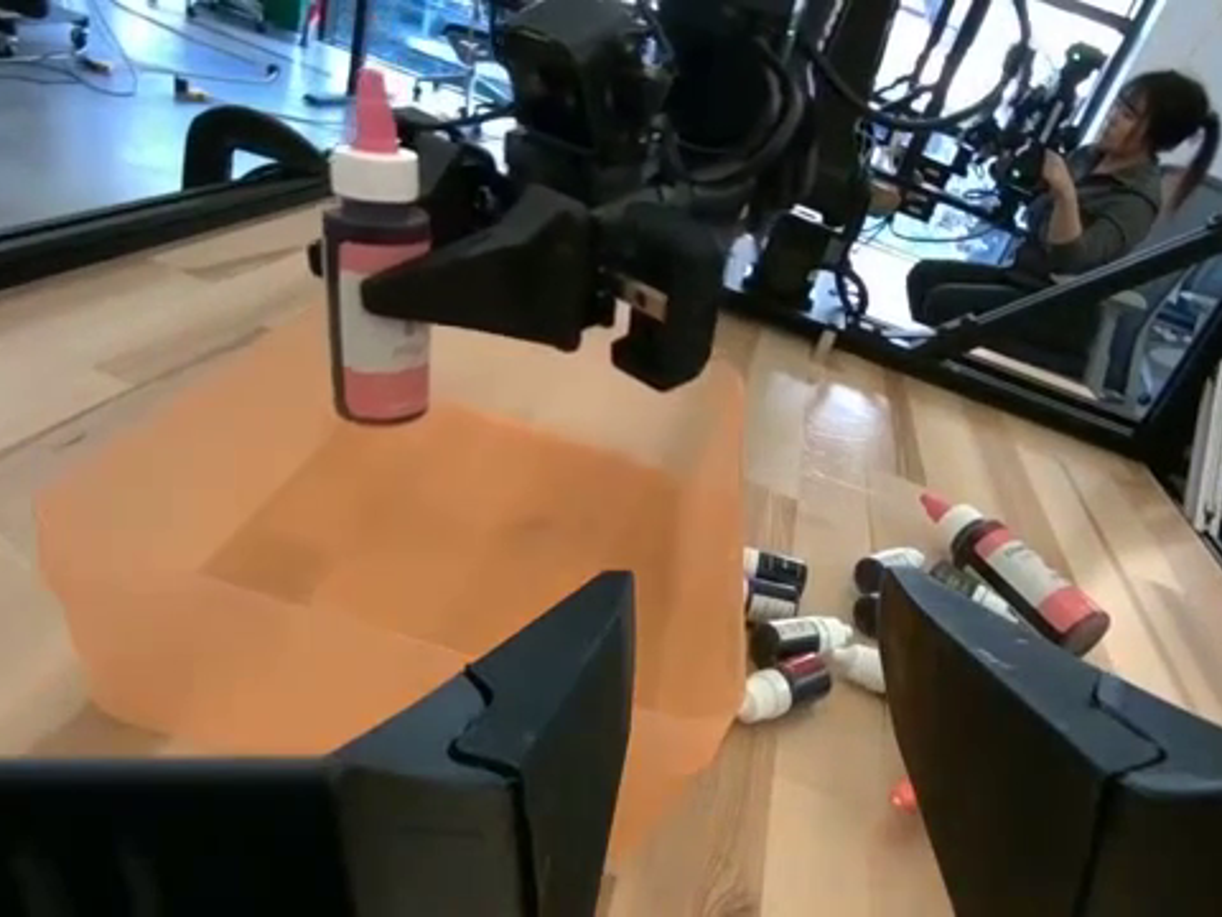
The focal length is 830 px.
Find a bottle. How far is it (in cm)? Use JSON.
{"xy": [372, 227], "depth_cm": 27.2}
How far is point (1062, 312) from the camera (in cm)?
72.2
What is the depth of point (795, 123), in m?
0.40
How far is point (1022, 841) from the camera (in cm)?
7.0
